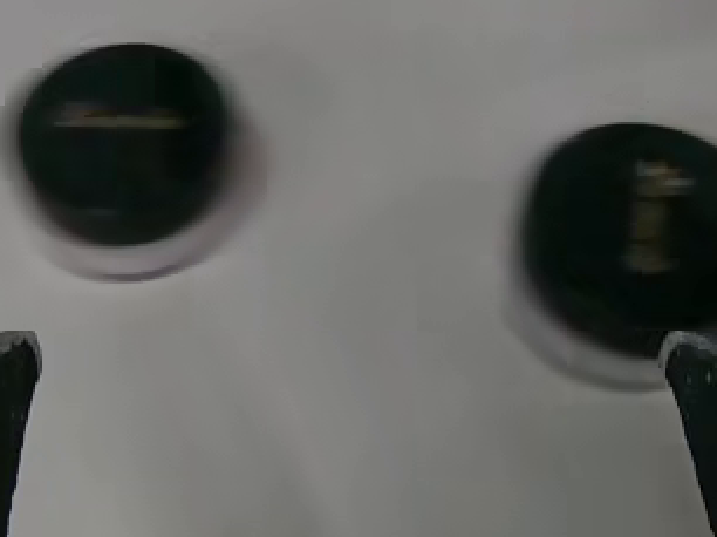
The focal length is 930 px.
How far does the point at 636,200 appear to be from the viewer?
0.645 ft

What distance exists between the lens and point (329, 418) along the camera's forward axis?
19.4 centimetres

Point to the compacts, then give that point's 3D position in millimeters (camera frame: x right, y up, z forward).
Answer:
(132, 153), at (-52, 26, 208)

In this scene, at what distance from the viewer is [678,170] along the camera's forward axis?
0.201 metres

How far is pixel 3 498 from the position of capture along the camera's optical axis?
8.4 cm

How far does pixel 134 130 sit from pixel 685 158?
121mm

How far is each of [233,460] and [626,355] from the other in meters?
0.082

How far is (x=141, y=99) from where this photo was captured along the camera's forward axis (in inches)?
8.50

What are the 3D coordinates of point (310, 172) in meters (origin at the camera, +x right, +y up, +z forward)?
(-0.013, 0.025, 0.235)

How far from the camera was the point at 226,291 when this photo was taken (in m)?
0.215

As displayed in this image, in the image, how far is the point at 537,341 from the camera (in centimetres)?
20.2

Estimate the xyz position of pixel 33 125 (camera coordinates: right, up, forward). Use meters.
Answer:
(-0.078, 0.034, 0.216)

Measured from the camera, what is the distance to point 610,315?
18.4 cm
